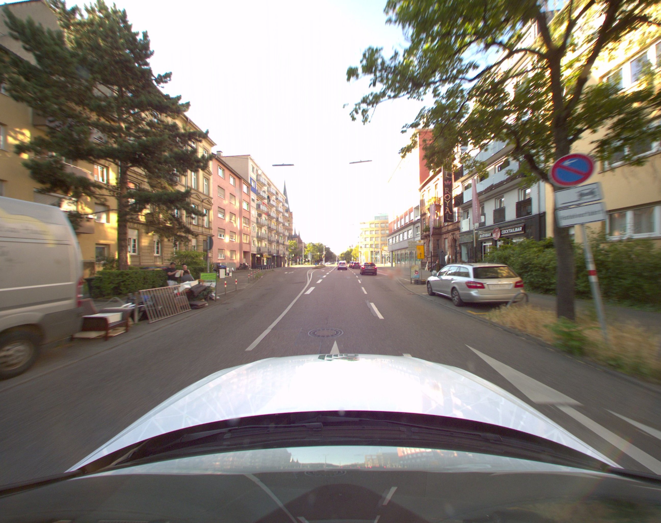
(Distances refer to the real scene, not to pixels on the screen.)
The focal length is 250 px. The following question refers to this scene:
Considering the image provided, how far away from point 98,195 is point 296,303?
11.0 meters

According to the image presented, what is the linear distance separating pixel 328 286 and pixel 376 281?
5.22 metres

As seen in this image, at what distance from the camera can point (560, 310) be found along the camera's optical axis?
5181mm

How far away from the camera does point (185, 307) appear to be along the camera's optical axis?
28.4 ft

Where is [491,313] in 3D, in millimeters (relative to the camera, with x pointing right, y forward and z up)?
(4337, 6853, -1475)

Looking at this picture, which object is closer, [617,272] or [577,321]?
[577,321]

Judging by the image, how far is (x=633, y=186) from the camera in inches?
376

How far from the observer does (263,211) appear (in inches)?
2008

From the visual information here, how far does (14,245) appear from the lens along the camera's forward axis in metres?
3.68

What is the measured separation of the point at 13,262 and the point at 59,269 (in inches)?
26.1

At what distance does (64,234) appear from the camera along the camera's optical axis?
4.41 meters

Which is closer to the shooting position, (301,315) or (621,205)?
(301,315)

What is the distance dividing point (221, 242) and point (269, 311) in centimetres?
3021

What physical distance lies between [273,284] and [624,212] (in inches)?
732

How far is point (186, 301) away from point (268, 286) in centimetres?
822

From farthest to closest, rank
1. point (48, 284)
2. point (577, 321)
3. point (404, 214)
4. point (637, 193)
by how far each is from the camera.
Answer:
point (404, 214), point (637, 193), point (577, 321), point (48, 284)

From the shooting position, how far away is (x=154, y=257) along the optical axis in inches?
875

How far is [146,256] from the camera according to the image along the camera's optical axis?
21.2 metres

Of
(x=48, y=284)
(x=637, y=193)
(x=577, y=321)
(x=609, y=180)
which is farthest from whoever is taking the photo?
(x=609, y=180)

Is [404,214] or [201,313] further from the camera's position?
[404,214]

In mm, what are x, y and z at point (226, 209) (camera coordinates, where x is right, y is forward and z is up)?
(-15992, 36303, 7320)

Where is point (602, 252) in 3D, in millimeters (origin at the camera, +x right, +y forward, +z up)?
(10108, 9355, 271)

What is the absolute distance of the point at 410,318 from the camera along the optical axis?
6.71 m
